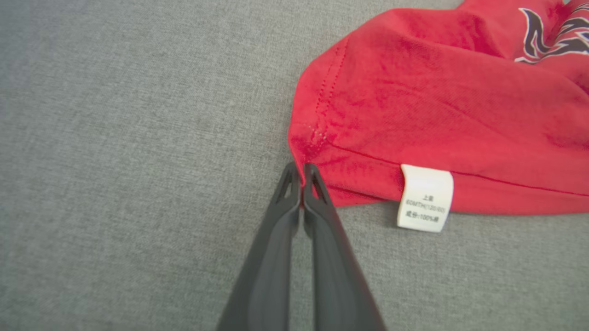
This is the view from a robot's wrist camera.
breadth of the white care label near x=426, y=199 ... 2.3 centimetres
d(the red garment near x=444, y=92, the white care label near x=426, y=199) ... 5.2 centimetres
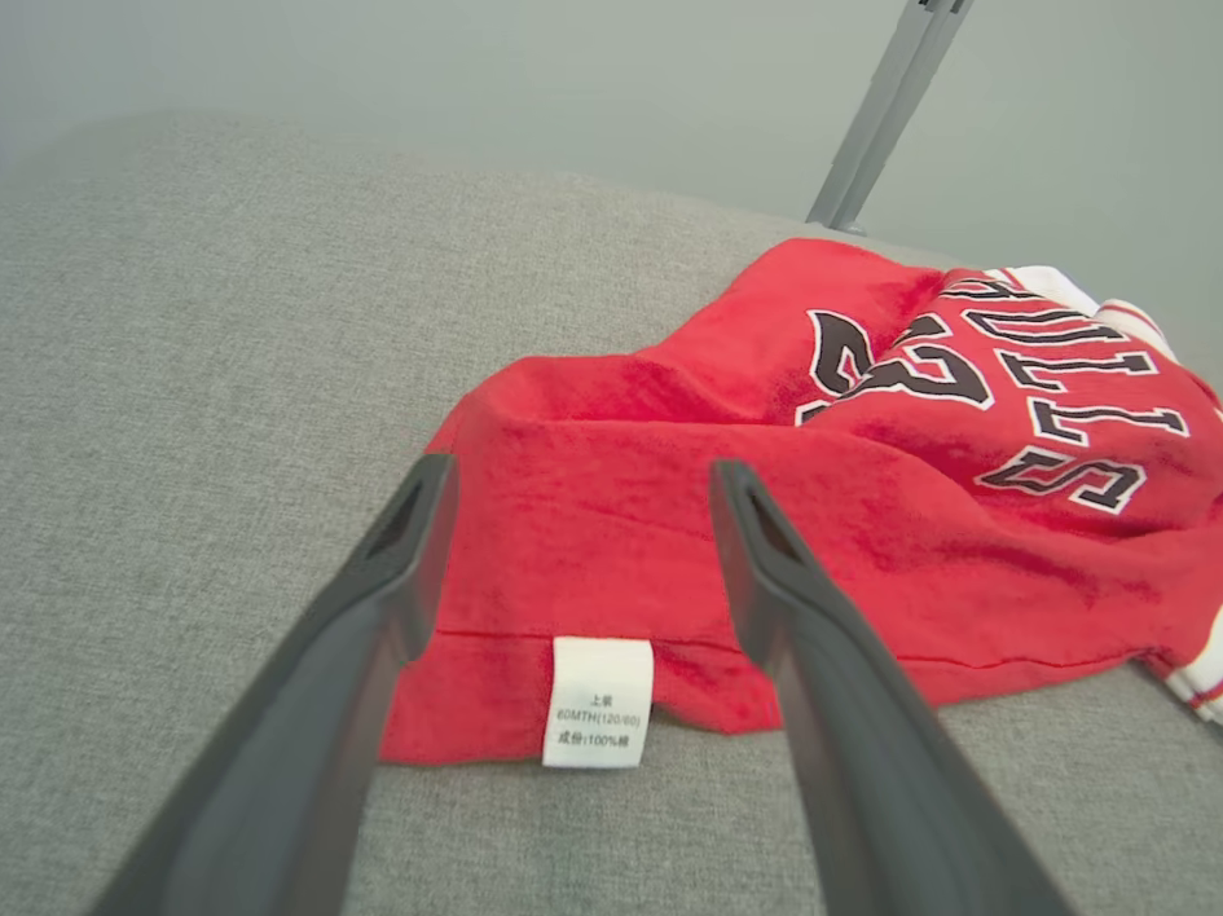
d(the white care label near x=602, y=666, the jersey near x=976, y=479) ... 15.7 centimetres
